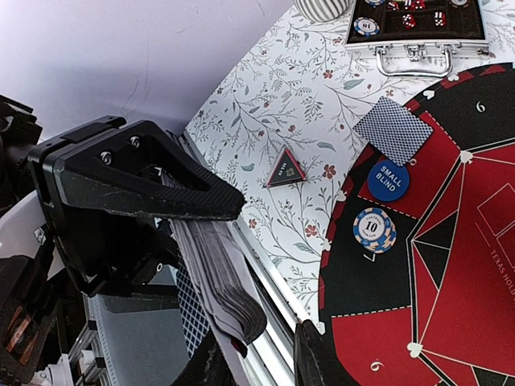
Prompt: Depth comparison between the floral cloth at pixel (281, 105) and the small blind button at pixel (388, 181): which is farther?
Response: The floral cloth

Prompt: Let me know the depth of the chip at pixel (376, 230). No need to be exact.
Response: 26 cm

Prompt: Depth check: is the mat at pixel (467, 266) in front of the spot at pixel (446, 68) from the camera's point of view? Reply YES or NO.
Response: YES

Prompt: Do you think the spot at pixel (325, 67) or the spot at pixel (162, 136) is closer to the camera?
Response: The spot at pixel (162, 136)

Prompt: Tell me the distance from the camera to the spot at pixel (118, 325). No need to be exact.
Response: 52 cm

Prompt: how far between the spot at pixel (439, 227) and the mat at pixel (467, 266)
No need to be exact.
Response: 5 cm

